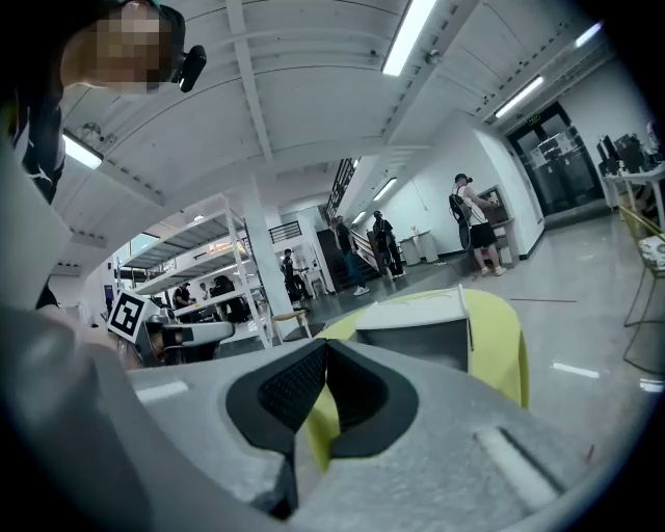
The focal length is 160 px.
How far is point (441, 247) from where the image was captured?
338.9 cm

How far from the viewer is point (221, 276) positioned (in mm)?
2466

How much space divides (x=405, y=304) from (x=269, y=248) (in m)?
1.91

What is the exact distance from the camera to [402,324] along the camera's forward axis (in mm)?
293

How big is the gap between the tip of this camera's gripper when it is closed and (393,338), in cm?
27.9

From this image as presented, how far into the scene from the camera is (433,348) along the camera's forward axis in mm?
258

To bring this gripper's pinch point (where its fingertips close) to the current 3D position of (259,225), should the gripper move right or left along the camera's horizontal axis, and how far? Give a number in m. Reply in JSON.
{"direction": "left", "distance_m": 0.950}

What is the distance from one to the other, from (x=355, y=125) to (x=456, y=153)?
202.7 centimetres

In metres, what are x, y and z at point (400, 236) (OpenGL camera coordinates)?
(2.248, 0.841, -4.740)

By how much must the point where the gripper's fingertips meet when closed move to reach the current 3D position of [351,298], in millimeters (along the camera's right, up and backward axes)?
(417, -633, -2822)

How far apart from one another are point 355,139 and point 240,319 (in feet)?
12.29

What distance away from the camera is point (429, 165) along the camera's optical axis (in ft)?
9.40

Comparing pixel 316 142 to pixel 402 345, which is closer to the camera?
pixel 402 345

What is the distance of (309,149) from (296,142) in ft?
0.73

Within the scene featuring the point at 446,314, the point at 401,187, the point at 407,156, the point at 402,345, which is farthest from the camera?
the point at 401,187

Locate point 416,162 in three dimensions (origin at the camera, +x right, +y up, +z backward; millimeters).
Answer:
(2089, 2432, -3165)

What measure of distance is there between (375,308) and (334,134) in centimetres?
273.0

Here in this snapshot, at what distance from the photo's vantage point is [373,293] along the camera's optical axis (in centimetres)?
277.5

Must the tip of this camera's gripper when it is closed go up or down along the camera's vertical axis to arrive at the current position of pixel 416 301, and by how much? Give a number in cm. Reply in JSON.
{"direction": "down", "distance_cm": 4.2}

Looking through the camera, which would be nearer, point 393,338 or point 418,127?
point 393,338

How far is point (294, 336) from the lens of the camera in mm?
1493

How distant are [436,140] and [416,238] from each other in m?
2.44

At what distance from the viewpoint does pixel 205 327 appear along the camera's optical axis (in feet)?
0.63

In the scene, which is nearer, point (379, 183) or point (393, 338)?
point (393, 338)

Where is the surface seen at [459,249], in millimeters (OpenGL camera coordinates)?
(2856, 282, -2889)

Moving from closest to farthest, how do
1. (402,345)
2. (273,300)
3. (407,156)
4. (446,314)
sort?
(446,314) < (402,345) < (273,300) < (407,156)

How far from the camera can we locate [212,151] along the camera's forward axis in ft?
5.10
